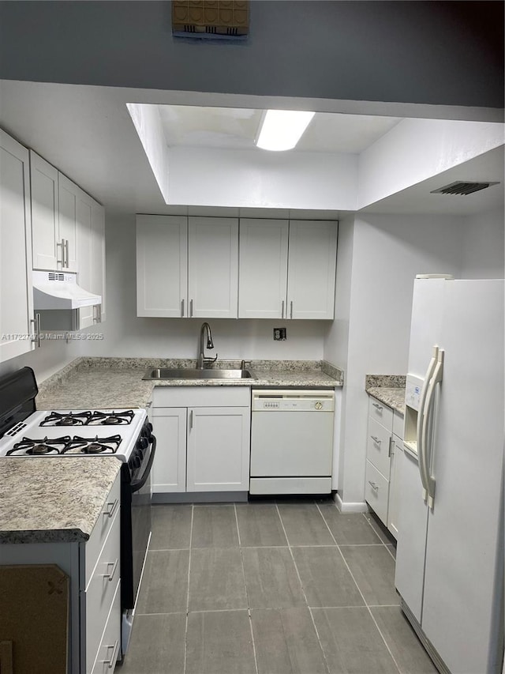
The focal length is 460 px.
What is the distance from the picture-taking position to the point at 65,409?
2551 mm

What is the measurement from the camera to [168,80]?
127 cm

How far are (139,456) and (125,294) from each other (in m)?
2.01

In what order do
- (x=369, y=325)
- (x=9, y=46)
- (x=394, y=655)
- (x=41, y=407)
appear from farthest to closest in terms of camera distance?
1. (x=369, y=325)
2. (x=41, y=407)
3. (x=394, y=655)
4. (x=9, y=46)

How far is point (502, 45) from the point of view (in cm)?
137

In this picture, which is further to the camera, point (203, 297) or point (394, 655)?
point (203, 297)

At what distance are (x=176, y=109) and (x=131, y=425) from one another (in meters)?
1.67

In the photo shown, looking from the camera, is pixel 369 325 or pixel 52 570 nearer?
pixel 52 570

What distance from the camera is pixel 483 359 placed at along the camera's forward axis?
1681mm

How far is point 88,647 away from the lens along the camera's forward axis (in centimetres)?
142

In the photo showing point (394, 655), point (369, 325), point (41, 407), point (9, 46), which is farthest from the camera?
point (369, 325)

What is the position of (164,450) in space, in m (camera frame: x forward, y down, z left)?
(3.42, 0.85, 0.66)

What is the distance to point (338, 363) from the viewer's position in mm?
3617

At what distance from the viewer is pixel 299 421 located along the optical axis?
350cm

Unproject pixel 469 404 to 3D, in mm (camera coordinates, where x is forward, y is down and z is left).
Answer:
(1770, 260, -841)

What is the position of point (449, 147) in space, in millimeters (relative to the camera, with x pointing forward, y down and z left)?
(2047, -850, -884)

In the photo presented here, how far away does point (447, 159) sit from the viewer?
2055 millimetres

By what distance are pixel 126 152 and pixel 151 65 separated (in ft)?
2.42

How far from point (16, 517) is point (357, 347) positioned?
255cm

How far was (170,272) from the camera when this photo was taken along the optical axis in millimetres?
3604

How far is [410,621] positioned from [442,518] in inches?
27.8

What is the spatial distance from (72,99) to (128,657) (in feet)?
7.31

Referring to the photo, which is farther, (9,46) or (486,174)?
(486,174)
